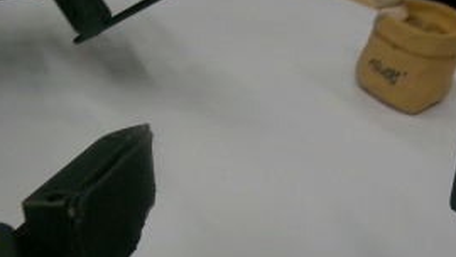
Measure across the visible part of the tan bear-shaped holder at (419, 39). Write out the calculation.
Real size ≈ 9.9 cm
Edges: (382, 101), (426, 0)
Apparent size = sqrt((426 - 382)^2 + (101 - 0)^2) = 110 px
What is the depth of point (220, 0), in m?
0.514
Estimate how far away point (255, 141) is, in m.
0.289
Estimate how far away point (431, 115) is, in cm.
32.2
